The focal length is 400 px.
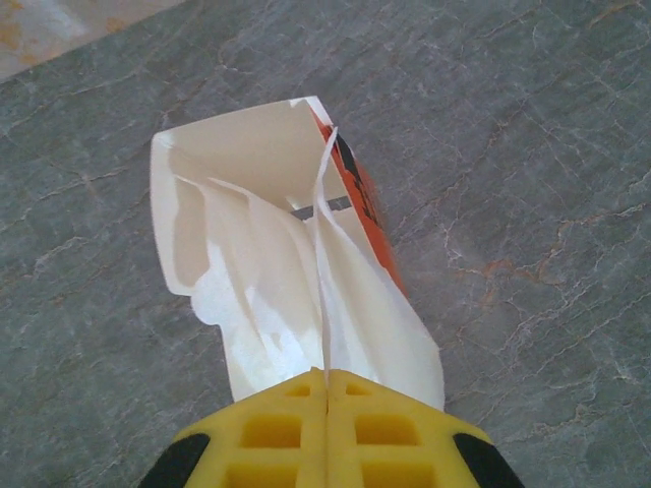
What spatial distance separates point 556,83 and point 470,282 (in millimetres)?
134

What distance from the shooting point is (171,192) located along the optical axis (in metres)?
0.123

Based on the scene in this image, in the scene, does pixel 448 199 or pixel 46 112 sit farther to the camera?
pixel 46 112

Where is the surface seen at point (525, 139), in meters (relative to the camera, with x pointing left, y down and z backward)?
(-0.117, -0.060, -0.235)

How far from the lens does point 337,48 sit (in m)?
0.266

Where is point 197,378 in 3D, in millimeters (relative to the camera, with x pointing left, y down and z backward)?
(77, 81, -231)

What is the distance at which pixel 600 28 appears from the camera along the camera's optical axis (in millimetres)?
244

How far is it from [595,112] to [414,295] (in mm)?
154

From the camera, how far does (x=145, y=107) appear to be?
0.276 meters

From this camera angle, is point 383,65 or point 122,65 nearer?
point 383,65

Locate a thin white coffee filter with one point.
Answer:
[323, 254]

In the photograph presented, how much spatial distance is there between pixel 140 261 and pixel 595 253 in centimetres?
26.8

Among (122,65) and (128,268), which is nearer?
(128,268)

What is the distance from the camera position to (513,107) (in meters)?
0.241

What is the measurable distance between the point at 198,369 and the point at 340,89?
7.67 inches

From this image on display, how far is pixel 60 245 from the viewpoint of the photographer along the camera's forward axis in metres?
0.261

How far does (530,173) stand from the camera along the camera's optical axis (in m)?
0.231

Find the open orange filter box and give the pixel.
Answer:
(368, 219)

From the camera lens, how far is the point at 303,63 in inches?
10.50
